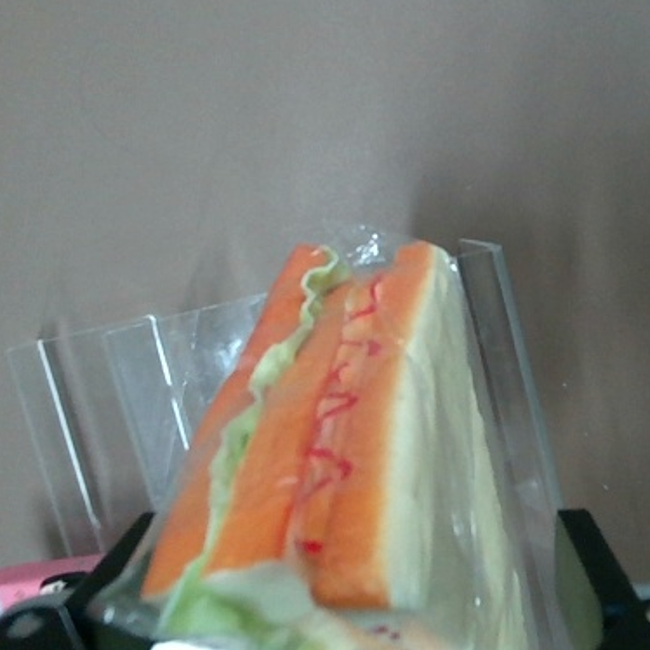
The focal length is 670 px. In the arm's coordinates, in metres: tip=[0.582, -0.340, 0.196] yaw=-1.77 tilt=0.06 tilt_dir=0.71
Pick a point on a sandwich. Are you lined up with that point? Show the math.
Sandwich: at (331, 548)
Going straight down, the gripper lands at: (372, 519)
Gap right in the image ≈ 0.000 m
Gap up in the image ≈ 0.016 m (measured in the arm's xy plane; from this camera angle, the point appears below the landing spot)
Image right, in the arm's axes = (cos(yaw), sin(yaw)) = (cos(-1.77), sin(-1.77)) = (-0.198, -0.980)
Image up, in the arm's axes = (-sin(yaw), cos(yaw)) = (0.980, -0.198)
Move = gap right * image right + gap up * image up = 0.000 * (-0.198, -0.980) + 0.016 * (0.980, -0.198) = (0.016, -0.003) m
Goal = tip + move = (0.582, -0.340) + (0.016, -0.003) = (0.598, -0.343) m
Distance to move = sqrt(0.016^2 + (-0.003)^2) = 0.016 m
Lined up (within 0.02 m)? 0.016 < 0.02, so yes
